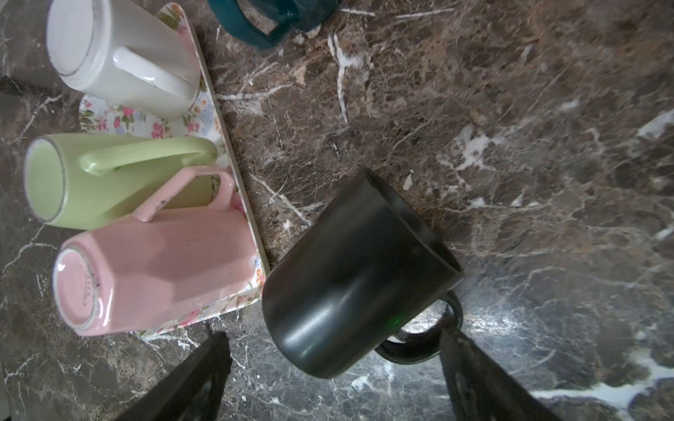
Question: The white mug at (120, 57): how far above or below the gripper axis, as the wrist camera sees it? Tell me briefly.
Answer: Looks like 10.4 cm up.

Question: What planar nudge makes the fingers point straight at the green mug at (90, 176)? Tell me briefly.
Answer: About 16.7 cm to the left and 3.6 cm up.

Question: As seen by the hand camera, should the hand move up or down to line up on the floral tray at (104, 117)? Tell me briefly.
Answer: Up, in the camera frame.

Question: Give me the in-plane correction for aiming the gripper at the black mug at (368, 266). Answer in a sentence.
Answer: Correction is 1.5 cm to the right and 1.4 cm up.

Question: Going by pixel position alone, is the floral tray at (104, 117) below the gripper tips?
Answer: No.

